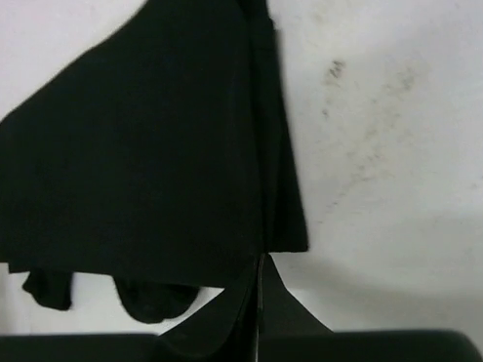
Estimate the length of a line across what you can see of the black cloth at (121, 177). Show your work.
True span ≈ 19.0 cm
Endpoints: (100, 43), (144, 317)
Apparent span = √((144 - 100)² + (317 - 43)²) = 278 px
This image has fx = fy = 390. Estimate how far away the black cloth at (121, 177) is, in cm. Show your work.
Distance from the camera = focal length · true span / apparent span = 390 · 19.0 / 278 = 26.7 cm
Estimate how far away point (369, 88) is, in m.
0.156
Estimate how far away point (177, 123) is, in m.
0.221
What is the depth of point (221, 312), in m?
0.091
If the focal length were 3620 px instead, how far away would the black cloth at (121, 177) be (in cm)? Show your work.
Distance from the camera = focal length · true span / apparent span = 3620 · 19.0 / 278 = 247.4 cm
